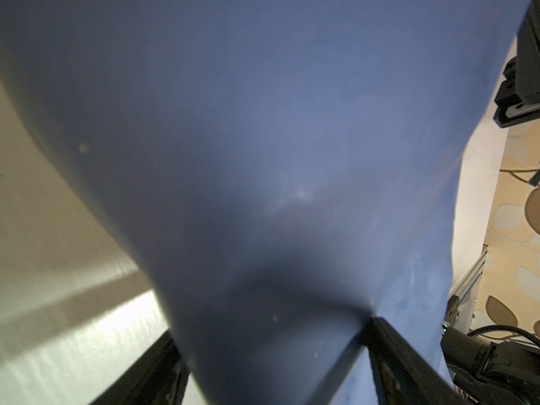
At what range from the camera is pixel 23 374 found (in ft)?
0.30

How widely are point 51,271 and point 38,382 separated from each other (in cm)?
4.4

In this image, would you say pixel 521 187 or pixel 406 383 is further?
pixel 521 187

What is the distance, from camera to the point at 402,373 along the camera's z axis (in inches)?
2.55

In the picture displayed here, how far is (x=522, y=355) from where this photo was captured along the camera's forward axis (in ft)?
1.04

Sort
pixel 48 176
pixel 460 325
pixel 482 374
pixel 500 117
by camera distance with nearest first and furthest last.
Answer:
pixel 48 176
pixel 500 117
pixel 482 374
pixel 460 325

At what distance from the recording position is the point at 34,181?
0.272ft

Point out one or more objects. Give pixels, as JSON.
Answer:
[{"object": "paper", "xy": [274, 158]}]

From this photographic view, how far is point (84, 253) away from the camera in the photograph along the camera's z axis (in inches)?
3.74

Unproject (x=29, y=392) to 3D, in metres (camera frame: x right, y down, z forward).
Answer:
(-0.095, 0.071, 0.095)

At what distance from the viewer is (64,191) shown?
0.09m

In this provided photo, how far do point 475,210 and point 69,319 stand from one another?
572 mm

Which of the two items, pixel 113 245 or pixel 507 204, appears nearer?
pixel 113 245

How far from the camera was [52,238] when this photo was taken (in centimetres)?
8.9

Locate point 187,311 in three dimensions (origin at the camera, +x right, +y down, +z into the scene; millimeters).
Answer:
(-24, 30, 68)

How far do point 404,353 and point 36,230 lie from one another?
0.432 feet

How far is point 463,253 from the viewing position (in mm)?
427

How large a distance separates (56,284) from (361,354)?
127 millimetres
